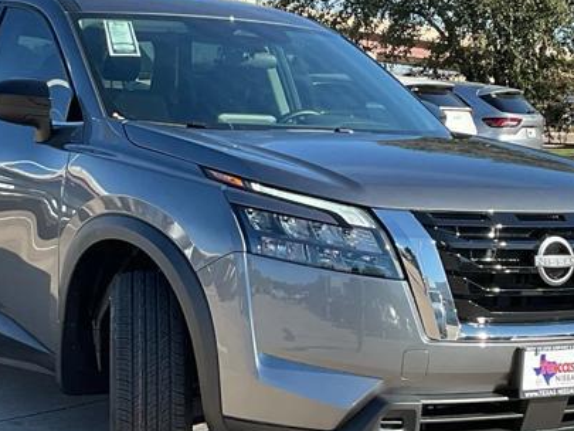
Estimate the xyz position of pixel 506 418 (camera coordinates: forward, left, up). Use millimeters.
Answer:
(4050, -716, -663)

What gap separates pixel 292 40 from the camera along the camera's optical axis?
570cm

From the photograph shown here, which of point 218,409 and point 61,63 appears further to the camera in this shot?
point 61,63

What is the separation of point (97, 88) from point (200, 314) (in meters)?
1.31

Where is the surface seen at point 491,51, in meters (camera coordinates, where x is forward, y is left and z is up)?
(27.88, -4.53, 3.63)

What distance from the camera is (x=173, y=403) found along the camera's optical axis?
4.22 metres

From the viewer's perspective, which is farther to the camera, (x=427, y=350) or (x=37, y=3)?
(x=37, y=3)

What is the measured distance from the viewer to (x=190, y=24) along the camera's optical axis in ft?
17.9

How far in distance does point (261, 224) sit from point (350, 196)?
0.99 ft

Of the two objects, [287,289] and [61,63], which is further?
[61,63]

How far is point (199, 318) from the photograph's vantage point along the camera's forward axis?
13.3 feet

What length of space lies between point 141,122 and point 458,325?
5.09 feet

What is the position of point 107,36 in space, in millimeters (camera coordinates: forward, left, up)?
(5211, 756, 752)

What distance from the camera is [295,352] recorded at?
155 inches

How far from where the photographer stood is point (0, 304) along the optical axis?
5.21 m

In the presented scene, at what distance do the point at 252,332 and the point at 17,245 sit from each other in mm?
1494

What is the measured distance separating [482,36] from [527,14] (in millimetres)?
1233

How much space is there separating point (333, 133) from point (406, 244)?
1.10 meters

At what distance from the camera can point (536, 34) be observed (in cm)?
2693

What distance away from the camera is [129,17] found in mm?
5350

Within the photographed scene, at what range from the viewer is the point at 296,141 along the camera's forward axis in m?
4.60
